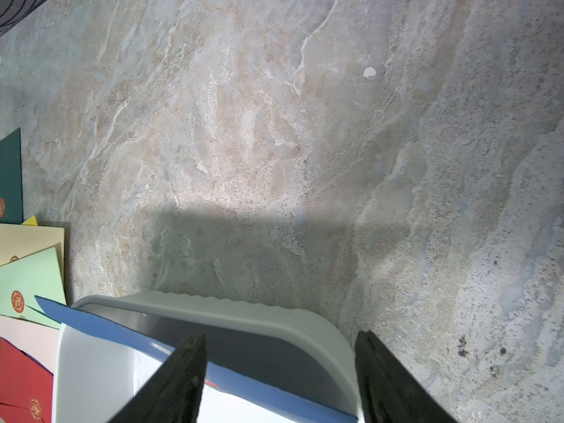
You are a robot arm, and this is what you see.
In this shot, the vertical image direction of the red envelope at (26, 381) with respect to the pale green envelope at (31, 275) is down.
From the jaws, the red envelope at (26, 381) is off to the left as seen in the photo.
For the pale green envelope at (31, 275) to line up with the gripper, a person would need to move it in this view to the right.
